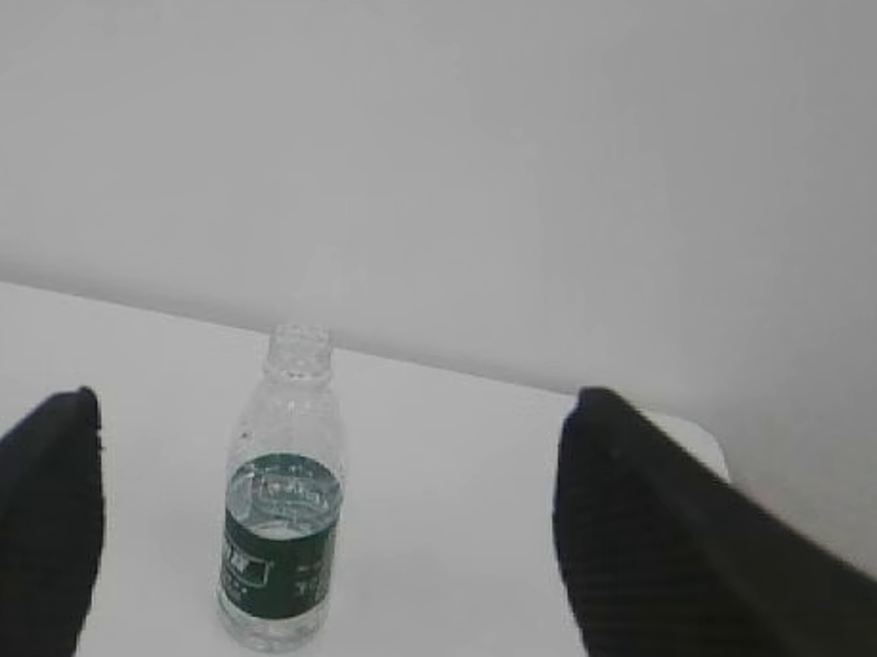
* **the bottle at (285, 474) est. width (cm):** 5.2
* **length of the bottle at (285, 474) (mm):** 160
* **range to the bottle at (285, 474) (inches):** 16.1
